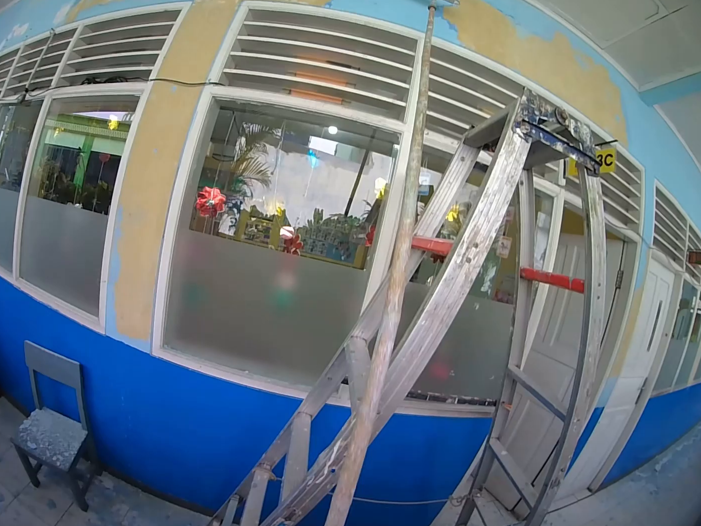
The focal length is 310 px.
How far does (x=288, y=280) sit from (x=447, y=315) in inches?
35.64

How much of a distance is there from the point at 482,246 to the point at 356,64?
108.3 centimetres

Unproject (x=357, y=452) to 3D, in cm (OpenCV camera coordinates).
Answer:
(1.1, 21.9, 30.8)

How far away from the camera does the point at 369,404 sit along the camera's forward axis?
0.329m

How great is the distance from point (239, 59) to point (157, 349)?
1.278m

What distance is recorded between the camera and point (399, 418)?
121.6cm

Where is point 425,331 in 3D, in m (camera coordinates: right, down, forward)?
(0.112, 0.102, 0.442)

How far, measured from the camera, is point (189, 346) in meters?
1.095

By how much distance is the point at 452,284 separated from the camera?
442 millimetres

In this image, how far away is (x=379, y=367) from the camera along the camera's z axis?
346mm

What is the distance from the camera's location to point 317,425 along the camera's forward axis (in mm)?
795

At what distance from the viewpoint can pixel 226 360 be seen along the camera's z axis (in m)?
1.123

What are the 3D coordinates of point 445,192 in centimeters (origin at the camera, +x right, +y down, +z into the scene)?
(24.1, -17.5, 73.0)

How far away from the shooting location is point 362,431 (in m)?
0.317

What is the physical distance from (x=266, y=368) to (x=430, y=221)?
86.8 cm

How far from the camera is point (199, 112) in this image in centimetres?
95.6

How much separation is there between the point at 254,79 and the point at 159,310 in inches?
40.19
